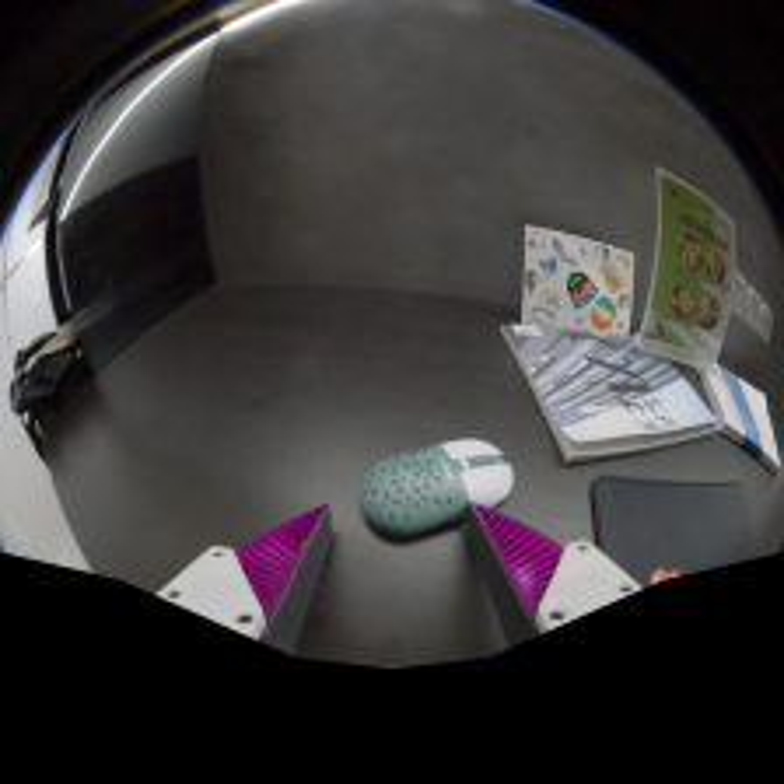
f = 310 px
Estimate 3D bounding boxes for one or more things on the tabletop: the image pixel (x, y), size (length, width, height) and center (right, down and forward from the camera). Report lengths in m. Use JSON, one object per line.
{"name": "green and white computer mouse", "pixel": [432, 488], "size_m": [0.106, 0.054, 0.028], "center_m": [0.032, 0.066, 0.202]}

